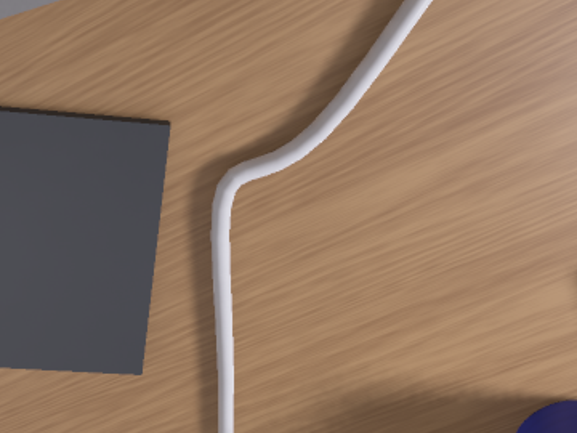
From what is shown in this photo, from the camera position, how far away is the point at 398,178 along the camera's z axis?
20.7 centimetres

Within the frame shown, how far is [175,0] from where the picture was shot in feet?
0.560

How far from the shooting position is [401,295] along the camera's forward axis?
0.230m

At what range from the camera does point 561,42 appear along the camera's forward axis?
0.196m

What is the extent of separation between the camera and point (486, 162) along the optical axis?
0.689ft

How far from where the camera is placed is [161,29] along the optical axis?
0.569 feet
